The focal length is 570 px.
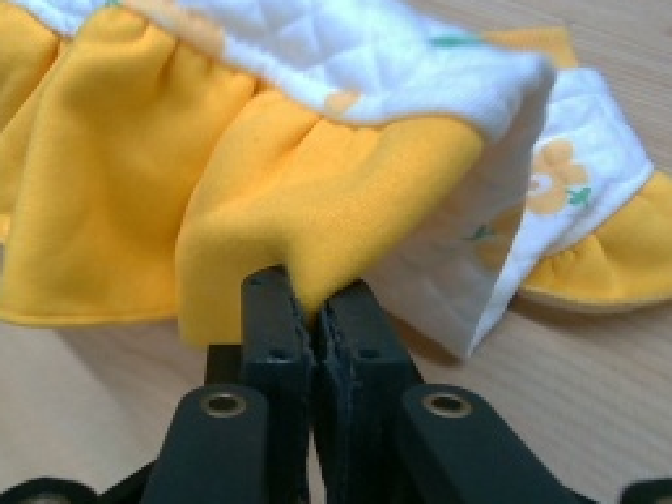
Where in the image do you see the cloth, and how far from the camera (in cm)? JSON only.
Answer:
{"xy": [273, 176], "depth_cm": 12.1}

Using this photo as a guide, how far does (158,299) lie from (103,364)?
3.7 centimetres

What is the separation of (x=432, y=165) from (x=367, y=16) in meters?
0.048

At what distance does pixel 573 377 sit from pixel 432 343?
0.124 ft

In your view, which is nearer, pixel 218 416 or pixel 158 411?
pixel 218 416

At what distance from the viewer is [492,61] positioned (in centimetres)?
10.9

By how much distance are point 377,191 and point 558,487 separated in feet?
0.173

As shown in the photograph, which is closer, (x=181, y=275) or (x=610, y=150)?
(x=181, y=275)

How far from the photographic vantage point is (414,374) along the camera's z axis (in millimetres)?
79

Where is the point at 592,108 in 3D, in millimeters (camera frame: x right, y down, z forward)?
(79, -45, 194)

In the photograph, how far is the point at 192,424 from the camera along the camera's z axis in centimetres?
6.4

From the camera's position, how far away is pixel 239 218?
10.7cm

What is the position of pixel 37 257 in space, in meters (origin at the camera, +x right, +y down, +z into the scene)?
(-0.075, 0.001, 0.134)

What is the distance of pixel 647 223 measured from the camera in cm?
17.5

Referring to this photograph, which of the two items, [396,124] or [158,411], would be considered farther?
[158,411]

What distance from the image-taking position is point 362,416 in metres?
0.076

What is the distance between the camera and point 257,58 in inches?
5.51

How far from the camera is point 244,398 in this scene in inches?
2.74
